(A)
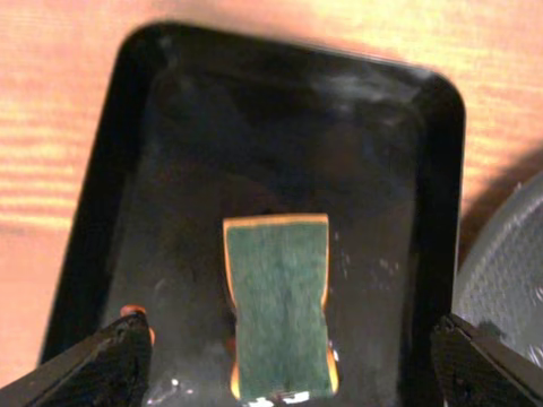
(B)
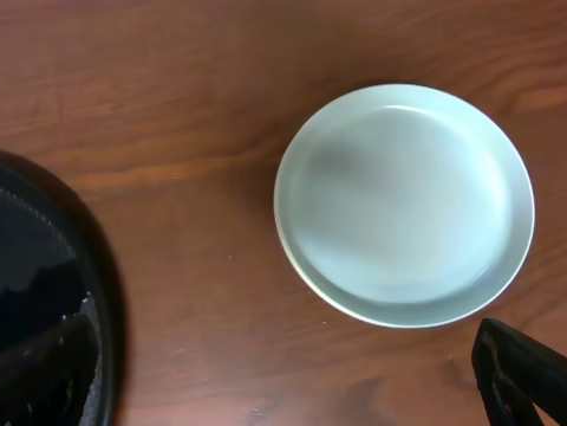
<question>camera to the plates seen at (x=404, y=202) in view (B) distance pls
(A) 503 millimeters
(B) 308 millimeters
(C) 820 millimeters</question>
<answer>(B) 308 millimeters</answer>
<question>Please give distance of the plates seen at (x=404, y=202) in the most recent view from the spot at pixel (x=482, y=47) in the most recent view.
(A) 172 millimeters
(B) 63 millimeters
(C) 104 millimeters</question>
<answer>(A) 172 millimeters</answer>
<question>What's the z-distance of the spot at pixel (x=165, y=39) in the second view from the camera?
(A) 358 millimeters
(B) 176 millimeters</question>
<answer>(A) 358 millimeters</answer>
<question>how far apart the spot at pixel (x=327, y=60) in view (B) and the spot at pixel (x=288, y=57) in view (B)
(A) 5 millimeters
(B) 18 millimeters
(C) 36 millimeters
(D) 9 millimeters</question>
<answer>(C) 36 millimeters</answer>
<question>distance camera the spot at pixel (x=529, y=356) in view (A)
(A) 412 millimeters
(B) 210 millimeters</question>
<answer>(B) 210 millimeters</answer>
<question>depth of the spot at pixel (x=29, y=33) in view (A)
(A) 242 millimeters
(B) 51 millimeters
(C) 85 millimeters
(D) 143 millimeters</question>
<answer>(A) 242 millimeters</answer>
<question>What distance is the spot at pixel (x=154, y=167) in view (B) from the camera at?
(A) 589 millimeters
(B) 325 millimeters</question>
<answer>(B) 325 millimeters</answer>
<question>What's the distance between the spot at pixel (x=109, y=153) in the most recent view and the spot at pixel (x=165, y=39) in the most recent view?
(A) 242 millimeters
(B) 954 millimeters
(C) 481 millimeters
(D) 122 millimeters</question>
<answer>(D) 122 millimeters</answer>
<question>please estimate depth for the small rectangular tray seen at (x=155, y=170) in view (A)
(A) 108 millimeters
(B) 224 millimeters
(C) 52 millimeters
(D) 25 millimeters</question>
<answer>(B) 224 millimeters</answer>
